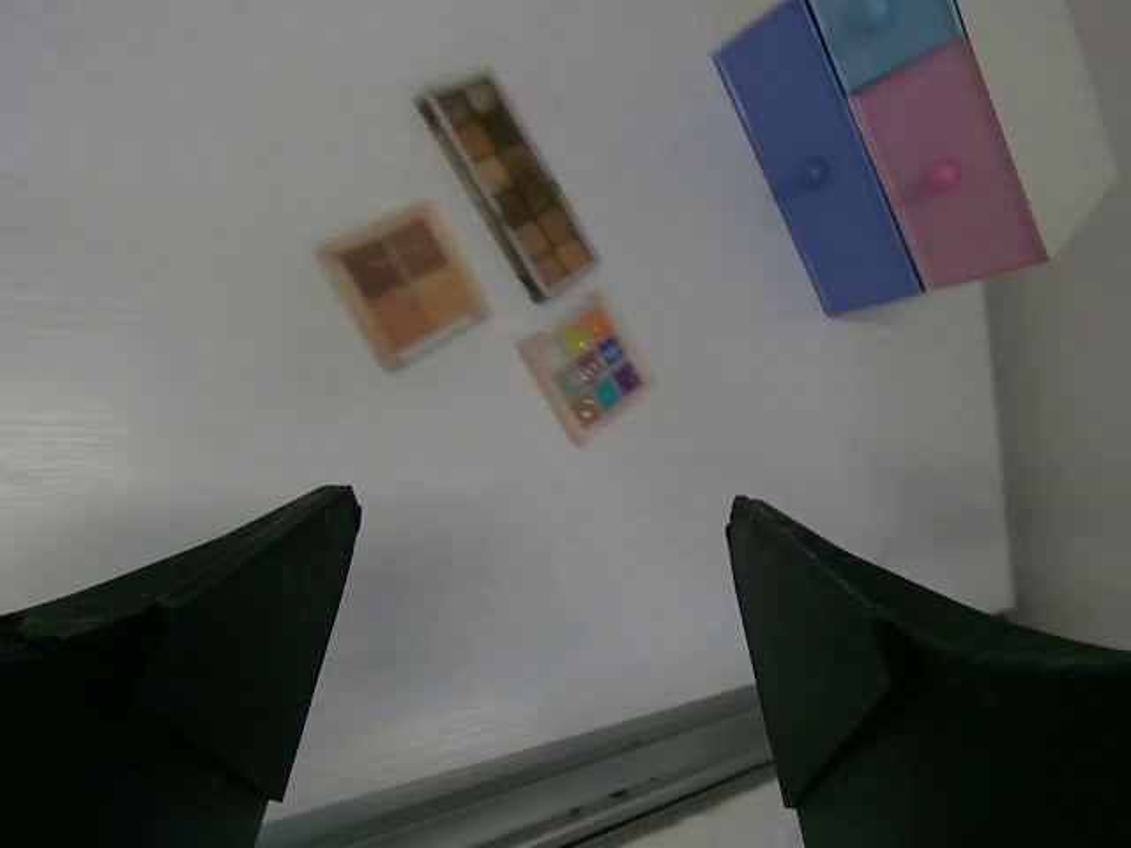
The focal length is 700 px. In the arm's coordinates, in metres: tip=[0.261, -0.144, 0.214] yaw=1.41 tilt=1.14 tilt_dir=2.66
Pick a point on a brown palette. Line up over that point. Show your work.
Brown palette: at (509, 186)
Spot straight below the gripper: (297, 520)
Offset right in the picture ≈ 0.102 m
Offset up in the picture ≈ 0.192 m
Picture right, in the arm's axes = (cos(yaw), sin(yaw)) = (cos(1.41), sin(1.41)) = (0.160, 0.987)
Picture up, in the arm's axes = (-sin(yaw), cos(yaw)) = (-0.987, 0.160)
Move = offset right × picture right + offset up × picture up = 0.102 × (0.160, 0.987) + 0.192 × (-0.987, 0.160) = (-0.173, 0.131) m
Target = tip + move = (0.261, -0.144) + (-0.173, 0.131) = (0.088, -0.013) m
Distance to move = √((-0.173)² + 0.131²) = 0.217 m
Lined up to begin with (within 0.02 m)? 0.217 ≥ 0.02, so no
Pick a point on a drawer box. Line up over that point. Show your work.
Drawer box: at (902, 159)
Spot straight below the gripper: (297, 520)
Offset right in the picture ≈ 0.355 m
Offset up in the picture ≈ 0.251 m
Picture right, in the arm's axes = (cos(yaw), sin(yaw)) = (cos(1.41), sin(1.41)) = (0.160, 0.987)
Picture up, in the arm's axes = (-sin(yaw), cos(yaw)) = (-0.987, 0.160)
Move = offset right × picture right + offset up × picture up = 0.355 × (0.160, 0.987) + 0.251 × (-0.987, 0.160) = (-0.191, 0.391) m
Target = tip + move = (0.261, -0.144) + (-0.191, 0.391) = (0.070, 0.247) m
Distance to move = √((-0.191)² + 0.391²) = 0.435 m
Lined up to begin with (within 0.02 m)? 0.435 ≥ 0.02, so no
